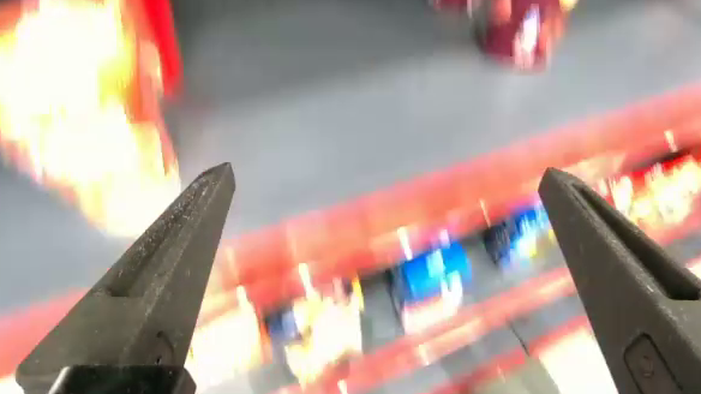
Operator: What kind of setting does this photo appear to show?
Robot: Shelves holding colorful items
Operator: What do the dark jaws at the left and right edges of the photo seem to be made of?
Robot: They seem to be made of dark plastic or metal.
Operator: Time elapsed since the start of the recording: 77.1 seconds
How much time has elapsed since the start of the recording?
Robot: 77.1 seconds
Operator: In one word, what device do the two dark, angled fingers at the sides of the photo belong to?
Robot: Gripper
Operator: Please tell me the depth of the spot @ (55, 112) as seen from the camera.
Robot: 214 millimeters or so.
